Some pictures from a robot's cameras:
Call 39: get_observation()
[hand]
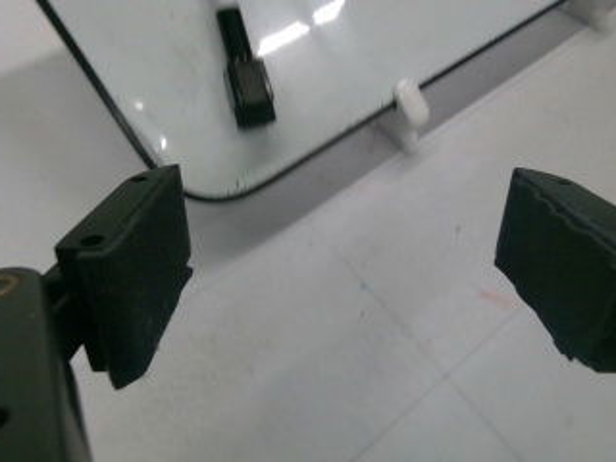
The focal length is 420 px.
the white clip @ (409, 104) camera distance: 19.6 centimetres
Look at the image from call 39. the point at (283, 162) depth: 18.2 centimetres
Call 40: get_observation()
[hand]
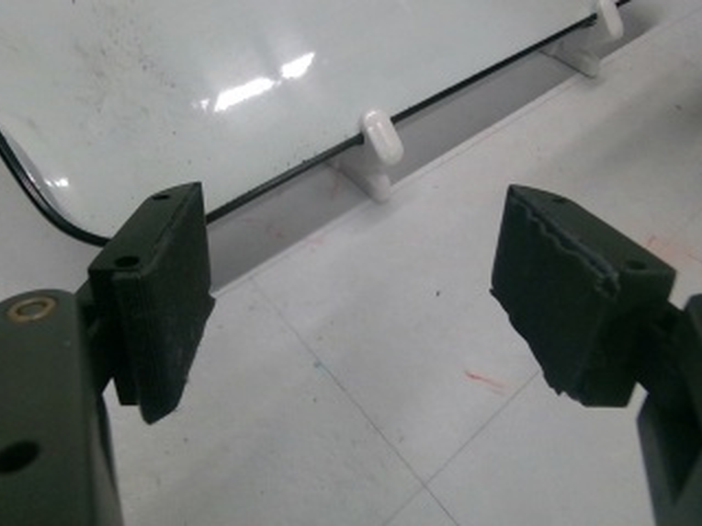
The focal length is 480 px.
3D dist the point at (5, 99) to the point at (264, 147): 7.7 centimetres
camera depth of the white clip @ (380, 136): 18.5 centimetres
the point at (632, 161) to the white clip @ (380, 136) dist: 14.3 centimetres
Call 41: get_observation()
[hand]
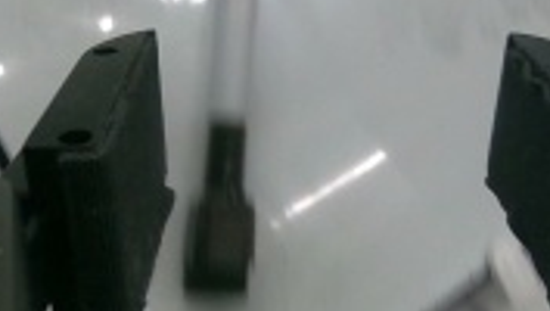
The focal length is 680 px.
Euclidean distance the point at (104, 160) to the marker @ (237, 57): 10.8 centimetres
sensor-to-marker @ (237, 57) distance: 18.3 centimetres
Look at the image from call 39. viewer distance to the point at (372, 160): 22.2 centimetres
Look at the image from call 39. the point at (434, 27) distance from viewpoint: 20.5 centimetres
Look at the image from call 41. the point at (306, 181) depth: 19.0 centimetres
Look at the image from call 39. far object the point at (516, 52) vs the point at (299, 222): the point at (516, 52)
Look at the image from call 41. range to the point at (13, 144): 15.9 centimetres
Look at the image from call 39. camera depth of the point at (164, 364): 17.3 centimetres
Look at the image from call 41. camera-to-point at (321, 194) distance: 19.2 centimetres
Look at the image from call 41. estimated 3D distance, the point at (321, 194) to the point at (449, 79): 5.8 centimetres
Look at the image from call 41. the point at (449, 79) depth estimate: 21.2 centimetres
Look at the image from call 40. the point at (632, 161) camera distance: 24.5 centimetres
